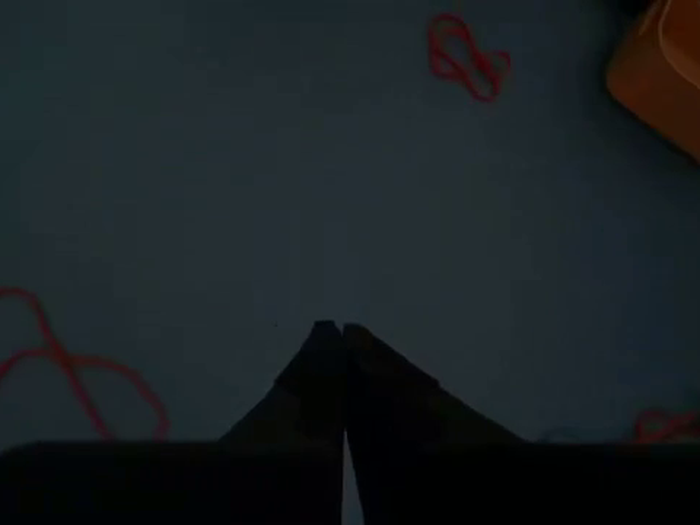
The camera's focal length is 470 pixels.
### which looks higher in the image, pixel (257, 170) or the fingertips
pixel (257, 170)

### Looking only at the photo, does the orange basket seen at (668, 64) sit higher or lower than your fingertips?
higher

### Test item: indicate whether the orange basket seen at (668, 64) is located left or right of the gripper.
right

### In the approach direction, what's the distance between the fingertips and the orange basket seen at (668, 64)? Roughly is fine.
around 0.27m

